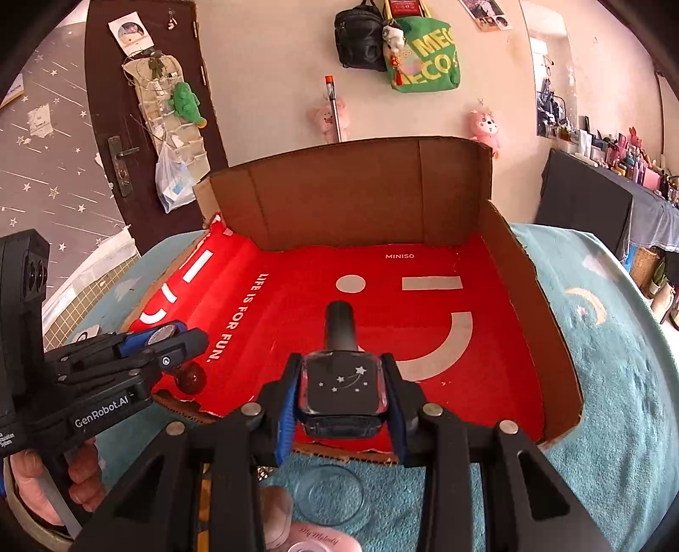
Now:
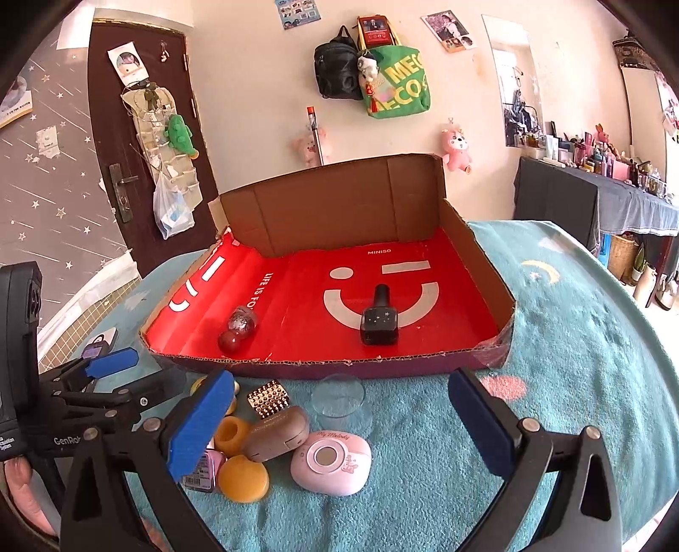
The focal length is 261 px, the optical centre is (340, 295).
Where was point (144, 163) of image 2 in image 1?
[146, 134]
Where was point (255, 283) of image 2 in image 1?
[246, 286]
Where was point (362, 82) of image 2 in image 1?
[386, 52]
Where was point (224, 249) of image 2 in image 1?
[213, 241]
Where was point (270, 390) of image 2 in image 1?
hidden
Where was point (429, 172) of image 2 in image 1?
[470, 163]
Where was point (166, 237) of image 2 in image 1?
[168, 210]
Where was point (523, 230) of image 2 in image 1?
[565, 242]
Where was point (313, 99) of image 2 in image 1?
[332, 67]
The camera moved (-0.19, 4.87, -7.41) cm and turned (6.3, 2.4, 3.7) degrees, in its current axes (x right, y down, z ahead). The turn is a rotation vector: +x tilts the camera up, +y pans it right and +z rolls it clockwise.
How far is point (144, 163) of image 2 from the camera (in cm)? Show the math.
In image 1: (146, 134)
Lens distortion: too large to triangulate
Depth: about 80.5 cm
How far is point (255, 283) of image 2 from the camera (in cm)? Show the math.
In image 1: (246, 286)
Lens distortion: small
With the camera's turn undone = (246, 286) rotated by (-6.3, -2.4, -3.7) degrees = (234, 321)
Parallax in y = 321 - 283 = 38 px
Pixels from centre = 321 - 295 = 26 px
Depth = (focal length * move down - pixels from centre * move ahead) / parallax = (261 * 4.87 - 26 * (-7.41)) / 38 = (1271.07 - (-192.66)) / 38 = 1463.73 / 38 = 38.5 cm
